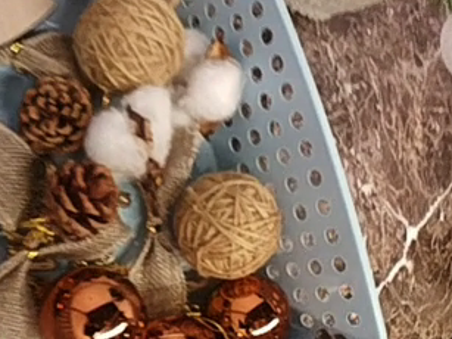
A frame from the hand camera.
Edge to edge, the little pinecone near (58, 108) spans 0.032 m.
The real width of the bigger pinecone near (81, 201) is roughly 0.032 m.
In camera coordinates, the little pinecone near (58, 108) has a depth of 0.223 m.
